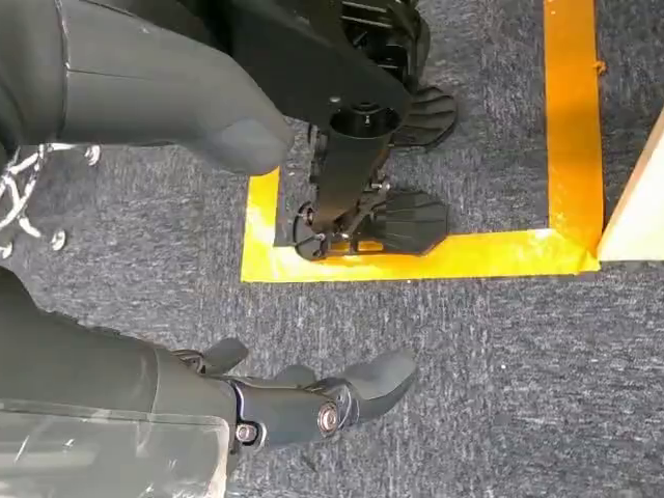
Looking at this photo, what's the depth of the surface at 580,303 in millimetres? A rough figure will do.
585
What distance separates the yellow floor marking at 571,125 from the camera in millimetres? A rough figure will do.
639
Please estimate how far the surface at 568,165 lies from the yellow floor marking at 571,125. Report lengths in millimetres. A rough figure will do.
59
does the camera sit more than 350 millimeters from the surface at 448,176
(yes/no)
Yes
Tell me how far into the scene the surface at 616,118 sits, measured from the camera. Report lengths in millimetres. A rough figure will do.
620
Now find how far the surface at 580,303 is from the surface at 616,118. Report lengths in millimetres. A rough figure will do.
251
